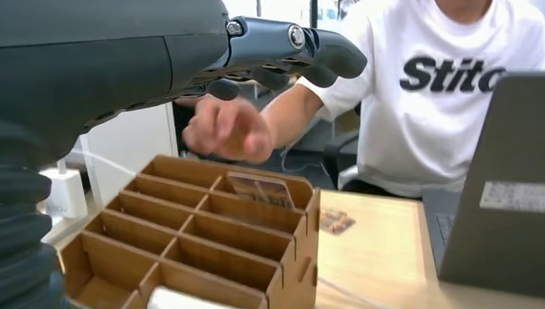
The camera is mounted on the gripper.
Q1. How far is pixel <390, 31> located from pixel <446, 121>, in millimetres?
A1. 197 mm

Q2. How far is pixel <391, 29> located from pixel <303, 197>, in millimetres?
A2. 448 mm

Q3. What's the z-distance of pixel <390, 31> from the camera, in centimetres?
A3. 61.0 cm

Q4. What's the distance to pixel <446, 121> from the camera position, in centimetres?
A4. 62.9 cm

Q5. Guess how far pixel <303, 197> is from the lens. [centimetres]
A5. 30.0 cm

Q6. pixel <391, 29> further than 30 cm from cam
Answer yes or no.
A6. yes

